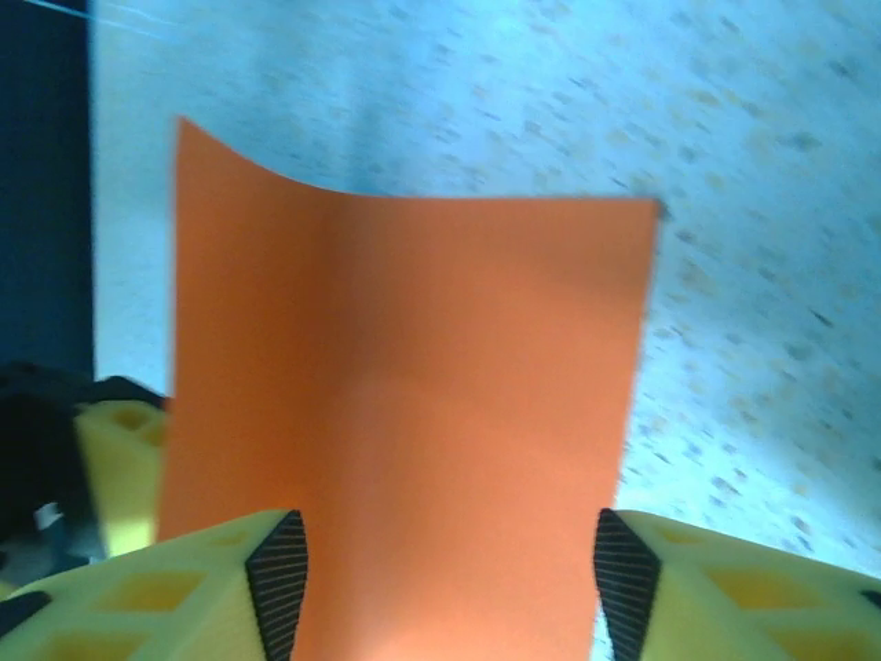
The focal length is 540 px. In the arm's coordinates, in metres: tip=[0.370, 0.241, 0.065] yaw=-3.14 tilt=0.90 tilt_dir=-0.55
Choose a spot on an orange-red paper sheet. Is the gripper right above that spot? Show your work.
Orange-red paper sheet: pixel (405, 371)
Going straight down, the gripper lands at: (617, 471)
Offset right in the picture ≈ -0.075 m
Offset up in the picture ≈ 0.020 m
Picture right, in the arm's axes = (cos(yaw), sin(yaw)) = (cos(-3.14), sin(-3.14)) = (-1.000, -0.002)
Picture up, in the arm's axes = (-sin(yaw), cos(yaw)) = (0.002, -1.000)
Move = offset right × picture right + offset up × picture up = -0.075 × (-1.000, -0.002) + 0.020 × (0.002, -1.000) = (0.075, -0.020) m
Goal = tip + move = (0.370, 0.241) + (0.075, -0.020) = (0.445, 0.221) m
Distance to move = √(0.075² + (-0.020)²) = 0.078 m
Lined up (within 0.02 m)? 0.078 ≥ 0.02, so no
